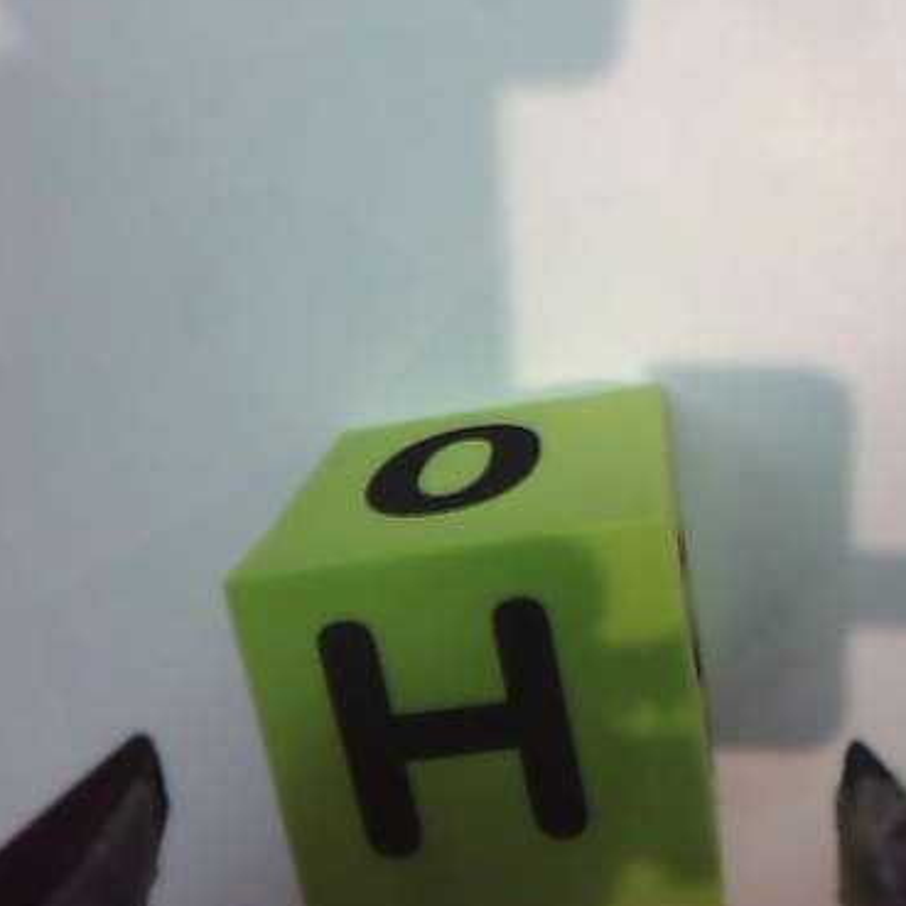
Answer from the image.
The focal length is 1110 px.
fingertip-to-lime green block near 465,617 distance: 2.7cm
